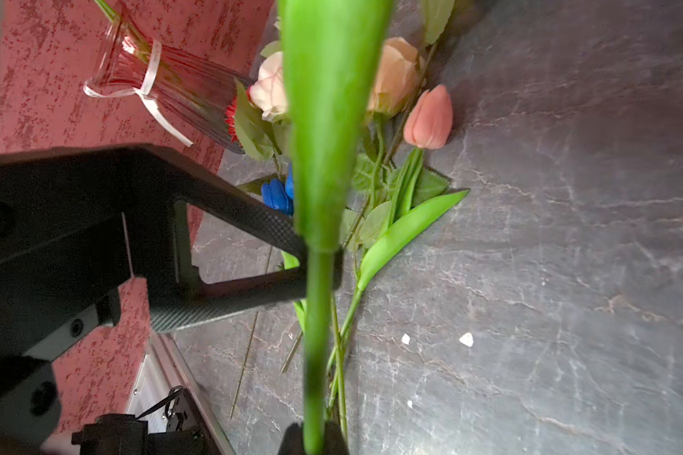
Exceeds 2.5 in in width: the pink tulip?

No

